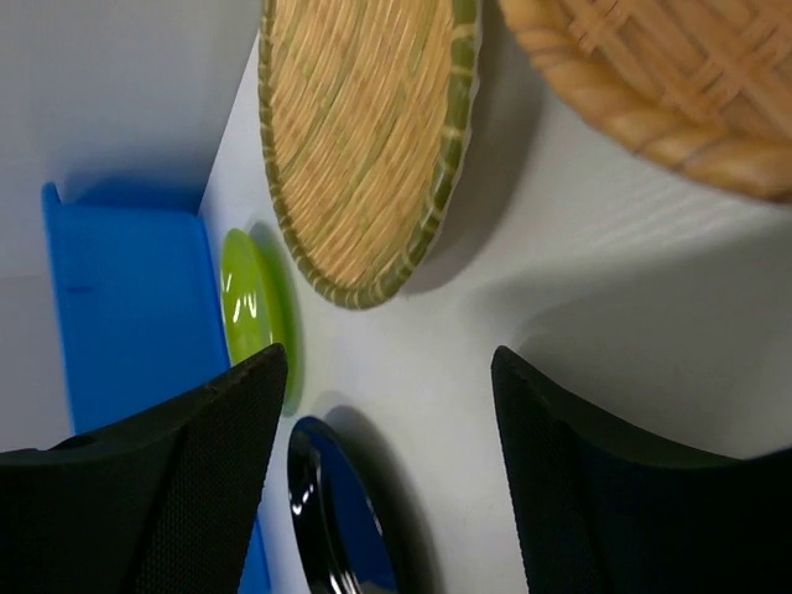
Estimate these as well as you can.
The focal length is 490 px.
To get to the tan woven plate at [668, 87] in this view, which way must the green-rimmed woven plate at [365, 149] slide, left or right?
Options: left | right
right
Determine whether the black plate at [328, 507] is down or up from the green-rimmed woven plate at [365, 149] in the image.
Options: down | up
down
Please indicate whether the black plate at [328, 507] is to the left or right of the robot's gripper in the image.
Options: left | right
left
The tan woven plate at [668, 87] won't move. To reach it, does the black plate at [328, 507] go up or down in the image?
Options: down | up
up
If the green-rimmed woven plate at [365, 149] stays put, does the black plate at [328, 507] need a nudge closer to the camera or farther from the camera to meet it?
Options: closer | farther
closer
